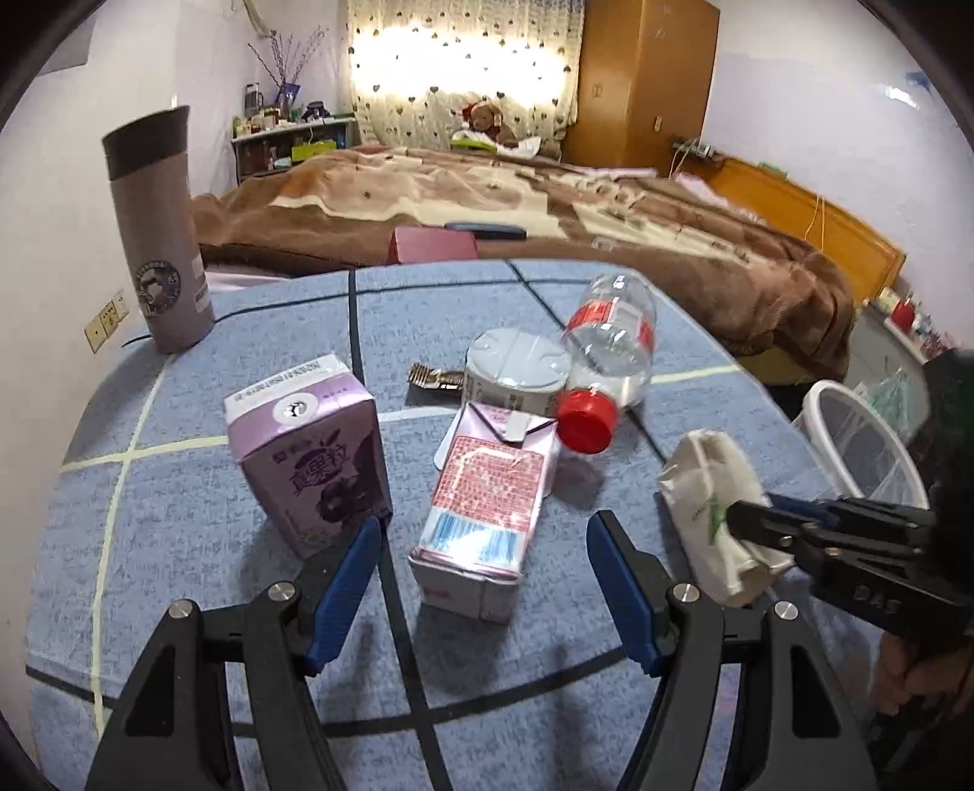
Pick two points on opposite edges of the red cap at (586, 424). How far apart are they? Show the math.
Actual size: about 3.2 cm
Edge pixels: (583, 453), (590, 390)
Size in pixels = sqrt((590 - 583)^2 + (453 - 390)^2) = 63 px
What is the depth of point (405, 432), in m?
0.201
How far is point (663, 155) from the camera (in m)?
1.549
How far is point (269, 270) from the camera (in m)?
0.415
